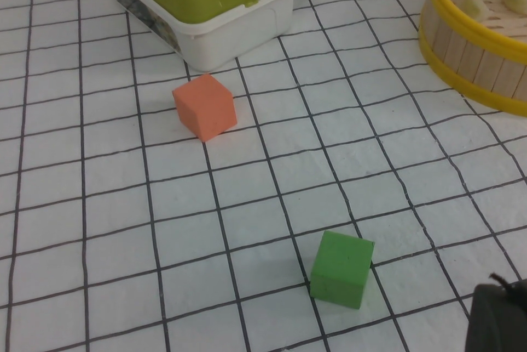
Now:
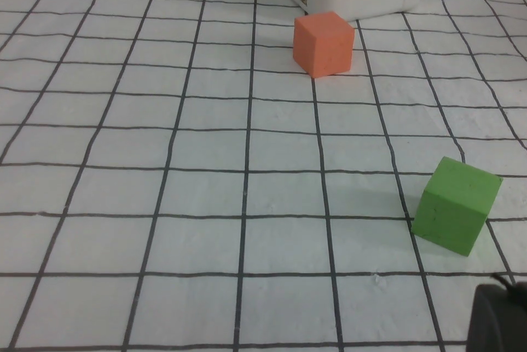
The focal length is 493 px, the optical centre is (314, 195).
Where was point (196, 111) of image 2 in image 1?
[100, 212]
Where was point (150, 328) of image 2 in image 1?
out of view
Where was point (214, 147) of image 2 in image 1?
[125, 249]
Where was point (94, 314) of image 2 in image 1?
out of view
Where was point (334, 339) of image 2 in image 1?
out of view
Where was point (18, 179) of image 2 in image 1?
out of view
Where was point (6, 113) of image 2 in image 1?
out of view
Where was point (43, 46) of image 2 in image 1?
out of view
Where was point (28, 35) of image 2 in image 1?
out of view
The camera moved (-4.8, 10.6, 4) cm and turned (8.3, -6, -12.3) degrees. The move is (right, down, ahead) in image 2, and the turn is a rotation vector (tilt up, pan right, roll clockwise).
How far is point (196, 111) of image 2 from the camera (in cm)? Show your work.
Match in image 1: (100, 212)
Lens distortion: small
Corrected for the turn = (100, 212) rotated by (-8.3, 6, 12.3) degrees = (151, 242)
Disparity in y = 242 - 111 = 131 px
Pixels from centre = 242 - 195 = 47 px
Depth = (focal length × move down - pixels from centre × move ahead) / disparity = (493 × 10.6 - 47 × 4) / 131 = (5225.8 - 188) / 131 = 5037.8 / 131 = 38.5 cm
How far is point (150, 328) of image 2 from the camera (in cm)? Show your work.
Match in image 1: out of view, so can't triangulate
Depth ≈ 24.8 cm
